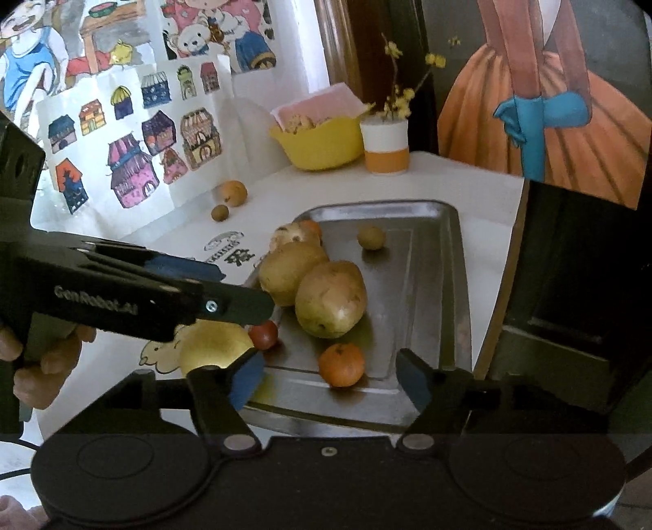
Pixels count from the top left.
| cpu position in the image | No cpu in this image. |
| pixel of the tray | (461, 285) |
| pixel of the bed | Bed not found. |
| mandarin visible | Yes. |
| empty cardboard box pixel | No empty cardboard box in this image. |
